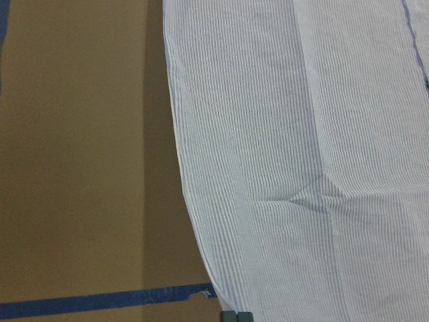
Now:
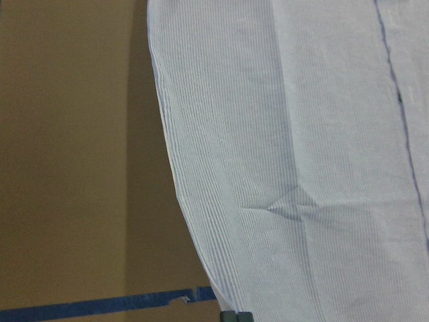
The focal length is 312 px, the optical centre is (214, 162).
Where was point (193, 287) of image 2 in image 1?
hidden
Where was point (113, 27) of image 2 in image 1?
[128, 12]
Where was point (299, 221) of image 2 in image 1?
[325, 212]
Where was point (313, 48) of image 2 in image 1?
[335, 33]
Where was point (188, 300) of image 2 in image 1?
[209, 295]
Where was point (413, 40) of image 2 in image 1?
out of view
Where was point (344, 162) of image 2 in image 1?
[370, 151]
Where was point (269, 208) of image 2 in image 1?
[291, 200]
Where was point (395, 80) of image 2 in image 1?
[421, 66]
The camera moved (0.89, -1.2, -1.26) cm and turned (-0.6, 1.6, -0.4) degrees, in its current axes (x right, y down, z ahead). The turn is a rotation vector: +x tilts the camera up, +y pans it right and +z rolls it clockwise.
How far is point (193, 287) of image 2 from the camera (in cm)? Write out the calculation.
Same point in image 1: hidden, so can't triangulate
Estimated depth ≈ 23.8 cm
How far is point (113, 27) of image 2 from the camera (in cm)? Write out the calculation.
Same point in image 1: (128, 12)
Lens distortion: small
Corrected for the turn = (128, 12) rotated by (0.6, -1.6, 0.4) degrees = (119, 6)
Disparity in y = 6 - 27 = -21 px
Pixels from centre = 6 - 162 = -156 px
Depth = (focal length × move down - pixels from centre × move ahead) / disparity = (312 × (-1.2) - (-156) × (-1.26)) / (-21) = (-374.4 - 196.56) / (-21) = -570.96 / (-21) = 27.2 cm
